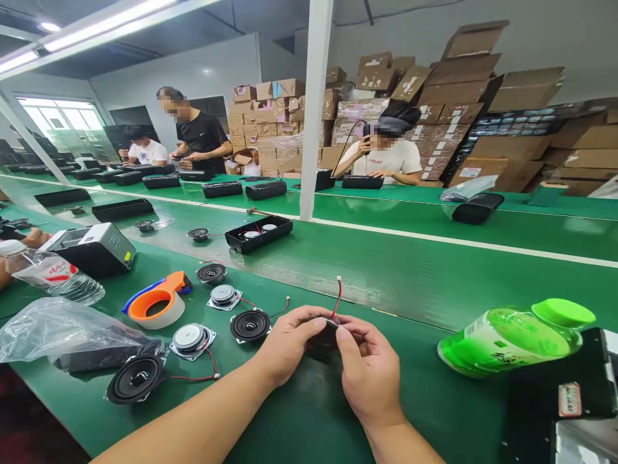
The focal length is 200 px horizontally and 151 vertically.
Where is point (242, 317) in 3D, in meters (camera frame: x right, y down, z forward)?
(-0.124, 0.211, 0.350)

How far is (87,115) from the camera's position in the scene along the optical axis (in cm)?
489.4

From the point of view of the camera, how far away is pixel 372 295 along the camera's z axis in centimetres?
47.8

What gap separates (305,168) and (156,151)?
2412 mm

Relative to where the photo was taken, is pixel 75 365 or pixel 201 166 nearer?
pixel 75 365

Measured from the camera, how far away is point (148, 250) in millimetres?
568

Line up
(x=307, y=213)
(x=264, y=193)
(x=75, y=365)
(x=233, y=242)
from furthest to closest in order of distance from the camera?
(x=264, y=193), (x=307, y=213), (x=233, y=242), (x=75, y=365)

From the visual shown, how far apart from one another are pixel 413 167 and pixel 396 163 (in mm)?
104

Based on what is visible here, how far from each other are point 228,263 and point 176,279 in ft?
0.513

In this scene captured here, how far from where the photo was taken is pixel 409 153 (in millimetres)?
1367

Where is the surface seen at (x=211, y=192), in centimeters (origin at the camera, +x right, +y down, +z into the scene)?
(-56.0, -30.2, 106.7)

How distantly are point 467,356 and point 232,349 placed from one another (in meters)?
0.353

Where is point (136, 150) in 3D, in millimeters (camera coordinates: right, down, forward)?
(-2057, -1284, 2077)

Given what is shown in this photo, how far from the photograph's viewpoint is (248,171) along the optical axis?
12.269ft

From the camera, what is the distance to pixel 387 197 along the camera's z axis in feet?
4.445

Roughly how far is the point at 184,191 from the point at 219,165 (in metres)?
0.488

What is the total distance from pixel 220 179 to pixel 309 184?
42.50 inches

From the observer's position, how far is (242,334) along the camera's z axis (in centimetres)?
32.6

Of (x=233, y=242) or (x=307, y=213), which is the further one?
(x=307, y=213)

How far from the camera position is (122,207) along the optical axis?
79.3cm

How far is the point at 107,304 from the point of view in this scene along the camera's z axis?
38.4 cm

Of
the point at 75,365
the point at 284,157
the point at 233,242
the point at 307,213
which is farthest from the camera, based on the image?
the point at 284,157

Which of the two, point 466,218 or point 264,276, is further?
point 466,218
